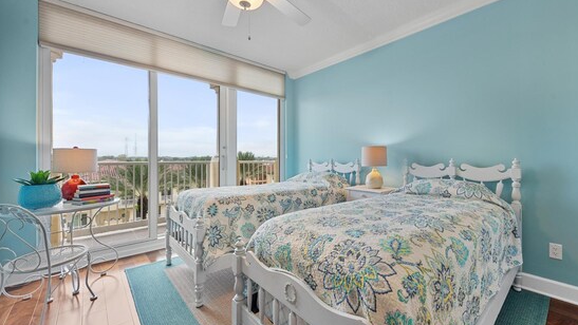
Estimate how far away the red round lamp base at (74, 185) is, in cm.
225.0
